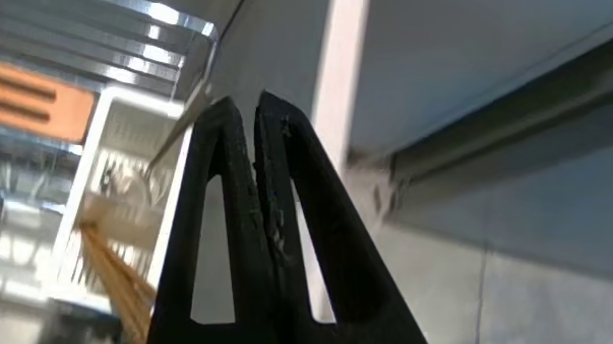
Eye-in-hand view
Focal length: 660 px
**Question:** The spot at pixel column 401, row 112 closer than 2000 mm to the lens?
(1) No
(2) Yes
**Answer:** (2) Yes

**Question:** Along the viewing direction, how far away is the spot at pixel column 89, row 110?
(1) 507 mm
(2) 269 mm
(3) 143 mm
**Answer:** (1) 507 mm

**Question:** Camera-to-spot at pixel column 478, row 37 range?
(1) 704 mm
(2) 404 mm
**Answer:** (1) 704 mm

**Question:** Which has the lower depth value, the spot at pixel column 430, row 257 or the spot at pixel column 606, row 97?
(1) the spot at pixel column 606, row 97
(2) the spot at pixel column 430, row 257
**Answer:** (1) the spot at pixel column 606, row 97

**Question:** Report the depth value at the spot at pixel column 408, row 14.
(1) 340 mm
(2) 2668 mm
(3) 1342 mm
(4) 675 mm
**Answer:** (4) 675 mm

